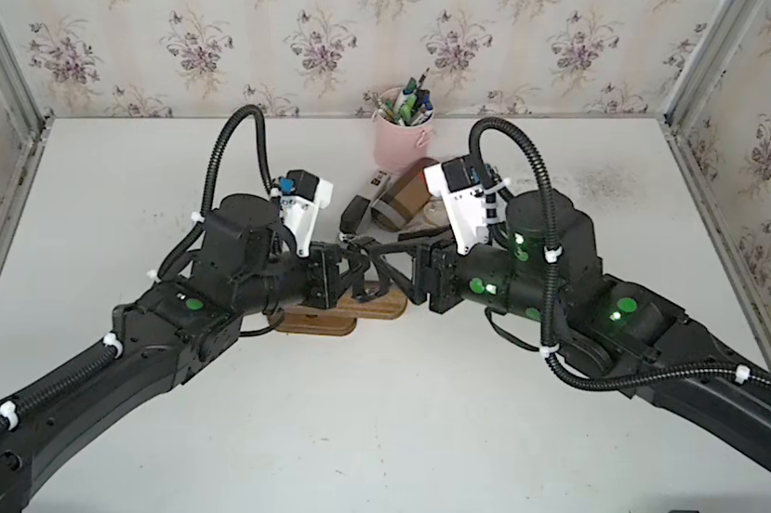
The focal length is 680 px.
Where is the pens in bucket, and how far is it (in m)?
(413, 105), 1.069 m
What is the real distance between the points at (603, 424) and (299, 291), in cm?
46.6
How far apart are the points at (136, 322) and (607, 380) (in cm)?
39.4
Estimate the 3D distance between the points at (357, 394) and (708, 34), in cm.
82.6
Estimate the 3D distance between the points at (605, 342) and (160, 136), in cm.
90.3
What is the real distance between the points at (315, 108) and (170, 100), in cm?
26.0
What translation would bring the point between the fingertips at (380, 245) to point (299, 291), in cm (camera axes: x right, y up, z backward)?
-8.5, -4.5, 2.6
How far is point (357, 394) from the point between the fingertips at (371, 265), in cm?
21.7
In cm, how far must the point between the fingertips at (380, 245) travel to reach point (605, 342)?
26.1
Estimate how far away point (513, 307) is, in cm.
61.3
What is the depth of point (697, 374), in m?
0.500
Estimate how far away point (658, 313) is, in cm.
54.6
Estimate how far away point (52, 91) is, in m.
1.197
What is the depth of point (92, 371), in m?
0.510
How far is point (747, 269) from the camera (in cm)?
108.0
